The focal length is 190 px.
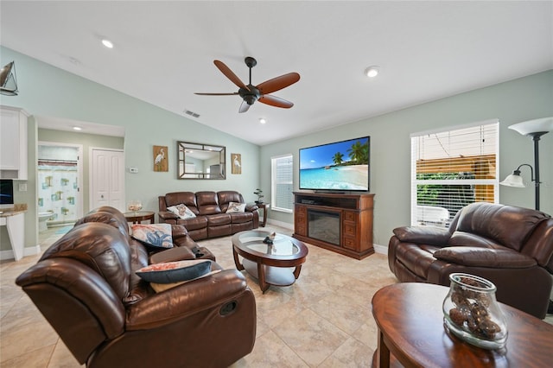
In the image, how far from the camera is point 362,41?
197 centimetres

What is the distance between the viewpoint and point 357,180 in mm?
3447

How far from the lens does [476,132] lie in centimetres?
253

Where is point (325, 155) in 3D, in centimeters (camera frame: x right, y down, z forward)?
(99, -59, 395)

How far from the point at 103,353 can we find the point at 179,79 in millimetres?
3446

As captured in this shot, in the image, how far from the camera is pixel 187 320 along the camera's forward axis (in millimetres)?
1052

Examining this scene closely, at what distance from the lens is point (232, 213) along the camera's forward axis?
4.55m

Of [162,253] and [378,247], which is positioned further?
[378,247]

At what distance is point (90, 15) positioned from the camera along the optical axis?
2.21m

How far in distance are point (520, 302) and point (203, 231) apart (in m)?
4.31

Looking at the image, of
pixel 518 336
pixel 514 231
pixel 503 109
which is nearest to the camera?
pixel 518 336

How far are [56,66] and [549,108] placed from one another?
6.97 meters

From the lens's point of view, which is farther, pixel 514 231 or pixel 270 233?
pixel 270 233

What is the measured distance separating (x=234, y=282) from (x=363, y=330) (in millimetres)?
1239

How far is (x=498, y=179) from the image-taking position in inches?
93.0

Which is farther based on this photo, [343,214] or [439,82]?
[343,214]

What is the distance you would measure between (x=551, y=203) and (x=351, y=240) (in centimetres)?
219

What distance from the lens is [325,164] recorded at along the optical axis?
395 cm

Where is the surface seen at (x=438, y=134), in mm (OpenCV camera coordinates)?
(2354, -722, 2828)

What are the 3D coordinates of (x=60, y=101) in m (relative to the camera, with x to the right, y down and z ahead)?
(-3.82, -1.46, 3.44)

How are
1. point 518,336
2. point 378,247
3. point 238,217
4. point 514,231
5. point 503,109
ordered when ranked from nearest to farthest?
point 518,336
point 514,231
point 503,109
point 378,247
point 238,217

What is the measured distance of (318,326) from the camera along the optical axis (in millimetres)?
1668

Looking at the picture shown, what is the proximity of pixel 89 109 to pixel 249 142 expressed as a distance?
11.6 feet
